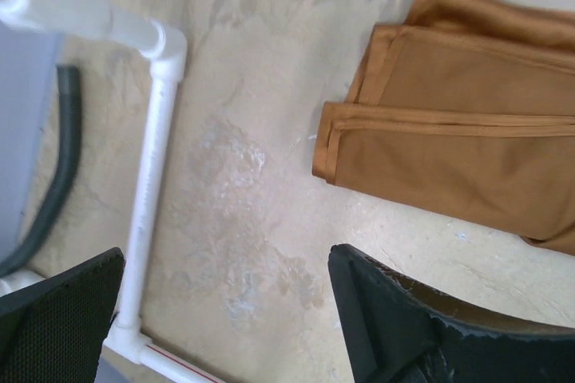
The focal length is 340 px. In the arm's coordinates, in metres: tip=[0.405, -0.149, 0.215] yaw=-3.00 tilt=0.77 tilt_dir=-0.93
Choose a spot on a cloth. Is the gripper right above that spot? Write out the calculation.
Cloth: pixel (450, 137)
Going straight down, the gripper lands at: (326, 189)
Offset right in the image ≈ 0.096 m
Offset up in the image ≈ 0.049 m
Image right, in the arm's axes = (cos(yaw), sin(yaw)) = (cos(-3.00), sin(-3.00)) = (-0.990, -0.141)
Image up, in the arm's axes = (-sin(yaw), cos(yaw)) = (0.141, -0.990)
Move = offset right × image right + offset up × image up = 0.096 × (-0.990, -0.141) + 0.049 × (0.141, -0.990) = (-0.088, -0.062) m
Goal = tip + move = (0.405, -0.149) + (-0.088, -0.062) = (0.317, -0.211) m
Distance to move = √((-0.088)² + (-0.062)²) = 0.108 m
Lined up (within 0.02 m)? 0.108 ≥ 0.02, so no
